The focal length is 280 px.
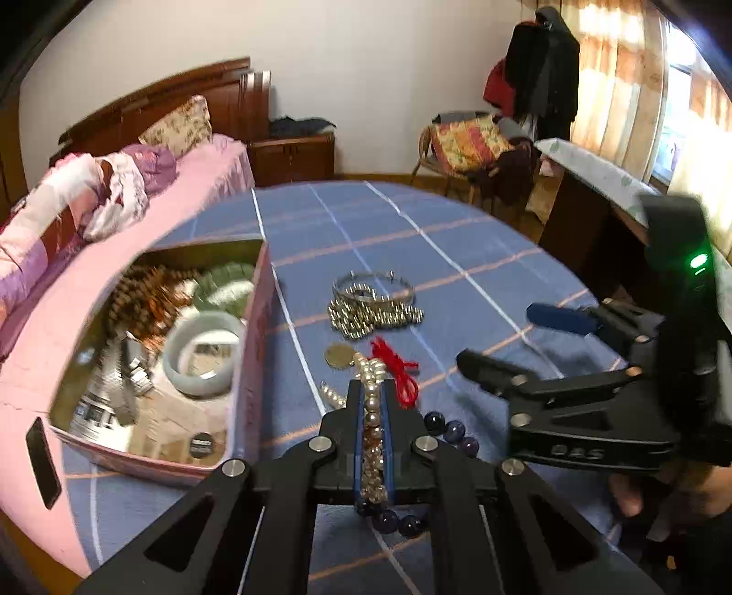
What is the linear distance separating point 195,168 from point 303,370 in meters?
1.38

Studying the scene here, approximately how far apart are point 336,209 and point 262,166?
1445 mm

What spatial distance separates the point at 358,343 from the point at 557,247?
4.182ft

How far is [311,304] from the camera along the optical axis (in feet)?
0.79

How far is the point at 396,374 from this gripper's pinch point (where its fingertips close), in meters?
0.06

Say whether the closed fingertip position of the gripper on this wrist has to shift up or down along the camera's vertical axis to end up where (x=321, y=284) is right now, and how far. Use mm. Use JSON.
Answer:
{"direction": "up", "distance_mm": 64}

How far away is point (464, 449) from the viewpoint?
15.0 centimetres

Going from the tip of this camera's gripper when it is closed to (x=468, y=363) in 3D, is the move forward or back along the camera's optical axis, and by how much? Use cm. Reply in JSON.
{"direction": "forward", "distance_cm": 2.1}

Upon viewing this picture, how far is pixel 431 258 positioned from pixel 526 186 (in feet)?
4.03

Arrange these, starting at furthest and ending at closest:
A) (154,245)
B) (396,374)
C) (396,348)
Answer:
(154,245), (396,348), (396,374)

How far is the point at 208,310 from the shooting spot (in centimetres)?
20.7

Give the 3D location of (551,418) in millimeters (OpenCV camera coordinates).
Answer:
(71, 39, 87)

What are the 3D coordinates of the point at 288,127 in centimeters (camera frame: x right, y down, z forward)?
(-50.1, -118.4, 143.4)

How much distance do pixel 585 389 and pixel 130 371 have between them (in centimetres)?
28.3

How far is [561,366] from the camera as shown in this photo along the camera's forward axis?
0.661ft

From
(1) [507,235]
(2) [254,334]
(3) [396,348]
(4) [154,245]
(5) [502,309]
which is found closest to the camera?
(2) [254,334]

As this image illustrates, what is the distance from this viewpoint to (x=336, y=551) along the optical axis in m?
0.11

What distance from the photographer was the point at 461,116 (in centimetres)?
129.4

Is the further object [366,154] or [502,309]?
[366,154]

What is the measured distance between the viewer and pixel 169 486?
0.376ft

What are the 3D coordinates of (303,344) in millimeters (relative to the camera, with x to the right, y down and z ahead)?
(-50, 22, 210)

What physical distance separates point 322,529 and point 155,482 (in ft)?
0.35

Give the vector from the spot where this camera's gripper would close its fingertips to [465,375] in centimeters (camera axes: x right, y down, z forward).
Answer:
(5.7, 0.0, 2.6)

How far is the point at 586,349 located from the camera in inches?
8.38

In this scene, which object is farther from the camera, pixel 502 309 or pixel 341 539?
pixel 502 309

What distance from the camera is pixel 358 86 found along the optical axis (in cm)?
149.5

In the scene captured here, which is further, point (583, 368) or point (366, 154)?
point (366, 154)
